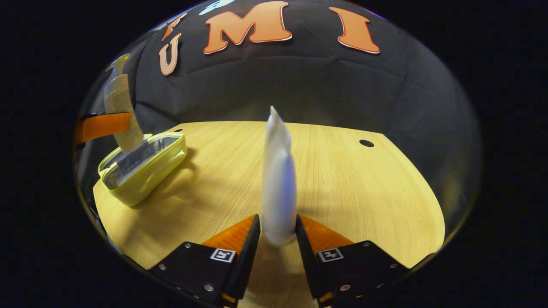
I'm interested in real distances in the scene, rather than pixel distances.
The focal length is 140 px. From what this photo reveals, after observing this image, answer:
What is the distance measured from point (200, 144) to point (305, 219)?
40.8cm

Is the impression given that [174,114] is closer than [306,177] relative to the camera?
No

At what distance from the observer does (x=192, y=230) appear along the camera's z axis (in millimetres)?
157

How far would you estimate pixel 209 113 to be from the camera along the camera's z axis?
0.567 m

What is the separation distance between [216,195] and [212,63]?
0.546 m

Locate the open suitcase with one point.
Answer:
(141,167)

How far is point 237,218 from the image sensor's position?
0.186 m

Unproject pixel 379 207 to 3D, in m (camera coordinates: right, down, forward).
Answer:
(0.189, 0.102, 0.181)

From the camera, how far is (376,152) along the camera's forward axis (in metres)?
0.335

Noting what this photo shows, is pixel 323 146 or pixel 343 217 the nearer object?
pixel 343 217

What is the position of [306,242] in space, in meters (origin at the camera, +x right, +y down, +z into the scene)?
(0.024, 0.074, 0.086)

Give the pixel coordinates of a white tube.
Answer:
(278, 179)

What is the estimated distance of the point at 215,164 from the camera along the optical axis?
0.308 metres

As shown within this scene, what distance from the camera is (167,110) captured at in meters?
0.575

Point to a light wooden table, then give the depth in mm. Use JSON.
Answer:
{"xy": [342, 183], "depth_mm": 245}

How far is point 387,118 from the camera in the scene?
38.8 cm

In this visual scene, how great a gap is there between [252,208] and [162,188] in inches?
8.77

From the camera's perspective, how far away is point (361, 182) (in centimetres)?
24.1

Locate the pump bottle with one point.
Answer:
(118,96)

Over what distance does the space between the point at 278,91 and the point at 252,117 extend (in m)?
0.169

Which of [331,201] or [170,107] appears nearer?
[331,201]
